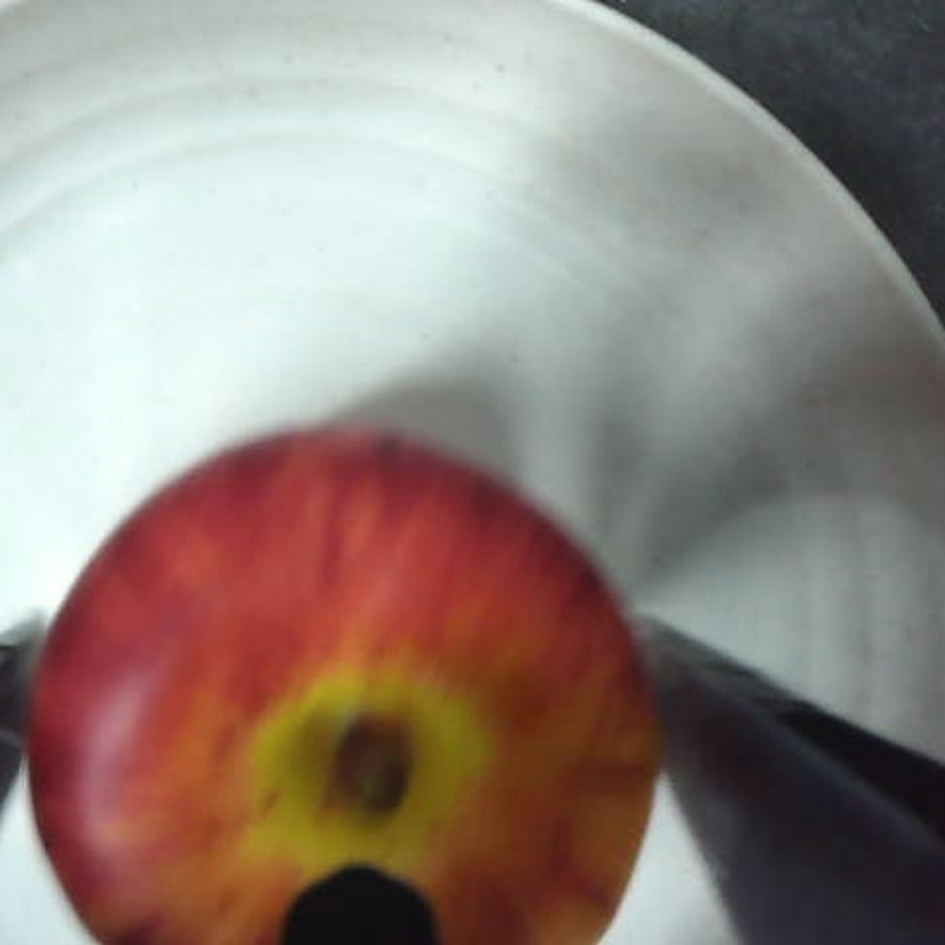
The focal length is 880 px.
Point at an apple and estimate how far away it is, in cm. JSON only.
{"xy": [335, 658], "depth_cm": 8.3}
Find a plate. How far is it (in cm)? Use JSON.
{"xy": [95, 241], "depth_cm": 13.5}
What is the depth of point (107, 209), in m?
0.134
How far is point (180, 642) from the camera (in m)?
0.083
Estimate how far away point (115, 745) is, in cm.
8.3
